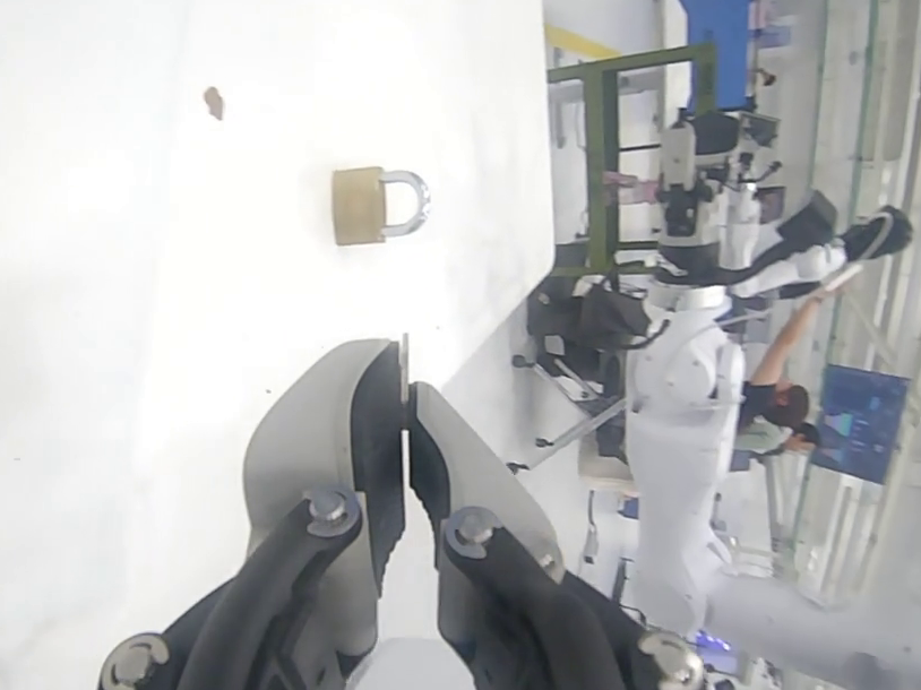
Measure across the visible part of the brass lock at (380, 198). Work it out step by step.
True size ≈ 4.3 cm
Opposite edges: (378, 168), (383, 241)
Apparent size = √((383 − 378)² + (241 − 168)²) = 73 px
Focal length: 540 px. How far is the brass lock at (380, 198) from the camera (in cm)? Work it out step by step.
Distance = focal length × true size ÷ apparent size = 540 × 4.3 ÷ 73 = 31.8 cm
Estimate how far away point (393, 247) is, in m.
0.40
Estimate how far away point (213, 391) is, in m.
0.26
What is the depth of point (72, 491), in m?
0.20
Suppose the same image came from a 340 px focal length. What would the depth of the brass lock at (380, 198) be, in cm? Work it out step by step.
Distance = focal length × true size ÷ apparent size = 340 × 4.3 ÷ 73 = 20.0 cm
